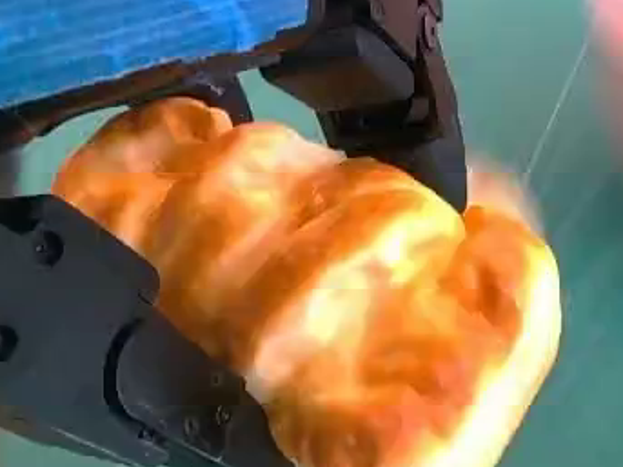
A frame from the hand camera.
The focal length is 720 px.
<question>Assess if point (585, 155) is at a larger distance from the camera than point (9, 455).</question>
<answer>yes</answer>
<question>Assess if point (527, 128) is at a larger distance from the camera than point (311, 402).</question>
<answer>yes</answer>
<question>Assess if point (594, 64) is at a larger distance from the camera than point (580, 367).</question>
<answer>yes</answer>
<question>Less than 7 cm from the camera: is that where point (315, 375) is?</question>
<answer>no</answer>
